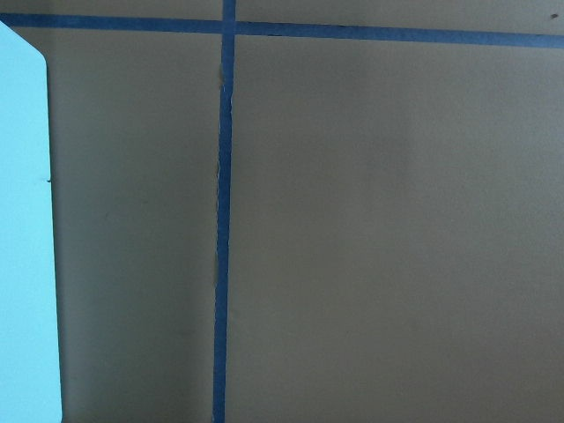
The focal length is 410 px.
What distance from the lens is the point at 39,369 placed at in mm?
322

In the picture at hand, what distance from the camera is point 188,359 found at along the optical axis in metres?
0.329

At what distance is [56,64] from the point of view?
312 mm

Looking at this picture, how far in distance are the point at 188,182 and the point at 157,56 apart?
99 millimetres

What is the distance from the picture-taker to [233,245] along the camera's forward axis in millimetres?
324

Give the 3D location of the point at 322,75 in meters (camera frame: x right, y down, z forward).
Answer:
(0.031, -0.105, 0.316)

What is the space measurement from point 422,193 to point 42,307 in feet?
1.028

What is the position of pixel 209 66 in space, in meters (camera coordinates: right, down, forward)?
(-0.057, -0.111, 0.314)

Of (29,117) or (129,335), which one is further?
(129,335)

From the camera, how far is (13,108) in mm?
264

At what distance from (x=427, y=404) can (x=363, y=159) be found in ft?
0.685

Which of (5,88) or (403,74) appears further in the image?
(403,74)

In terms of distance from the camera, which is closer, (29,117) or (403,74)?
(29,117)

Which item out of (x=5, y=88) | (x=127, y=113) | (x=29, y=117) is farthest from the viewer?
(x=127, y=113)

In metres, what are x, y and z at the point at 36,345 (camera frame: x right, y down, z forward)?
(-0.190, 0.104, 0.312)

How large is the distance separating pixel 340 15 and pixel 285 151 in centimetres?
11.2

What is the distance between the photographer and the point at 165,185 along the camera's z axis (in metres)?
0.320

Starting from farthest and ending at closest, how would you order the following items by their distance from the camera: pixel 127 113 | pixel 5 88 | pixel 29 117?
pixel 127 113
pixel 29 117
pixel 5 88

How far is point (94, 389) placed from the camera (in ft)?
1.083

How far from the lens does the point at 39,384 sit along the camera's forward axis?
0.324 meters

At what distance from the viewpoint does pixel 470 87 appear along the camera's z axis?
319 millimetres

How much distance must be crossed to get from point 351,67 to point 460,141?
104 mm

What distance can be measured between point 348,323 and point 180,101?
221 millimetres
